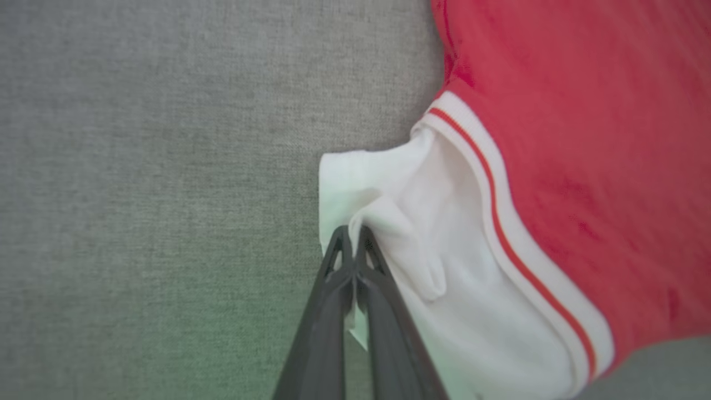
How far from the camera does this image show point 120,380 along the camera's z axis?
0.313 ft

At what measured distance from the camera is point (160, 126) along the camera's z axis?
101 mm

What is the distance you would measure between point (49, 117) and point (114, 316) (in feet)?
0.252

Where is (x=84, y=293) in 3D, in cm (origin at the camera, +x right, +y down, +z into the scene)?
(-9.7, 3.6, 9.4)

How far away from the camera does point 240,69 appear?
108mm

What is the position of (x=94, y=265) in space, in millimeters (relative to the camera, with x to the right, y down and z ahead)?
(-93, 26, 95)

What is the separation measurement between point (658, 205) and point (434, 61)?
0.125m

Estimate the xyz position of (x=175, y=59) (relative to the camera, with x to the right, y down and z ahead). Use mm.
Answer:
(-69, -52, 104)

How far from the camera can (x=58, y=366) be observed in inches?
3.61

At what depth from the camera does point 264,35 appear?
0.366ft

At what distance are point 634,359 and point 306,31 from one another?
0.235 metres

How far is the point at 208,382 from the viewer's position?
0.101 meters

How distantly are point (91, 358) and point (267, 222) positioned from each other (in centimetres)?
8.0

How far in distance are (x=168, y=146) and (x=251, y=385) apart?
3.80 inches

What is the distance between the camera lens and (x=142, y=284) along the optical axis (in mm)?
97

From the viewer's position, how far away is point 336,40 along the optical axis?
117mm

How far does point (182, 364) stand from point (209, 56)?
0.119 meters

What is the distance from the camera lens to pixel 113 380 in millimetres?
95
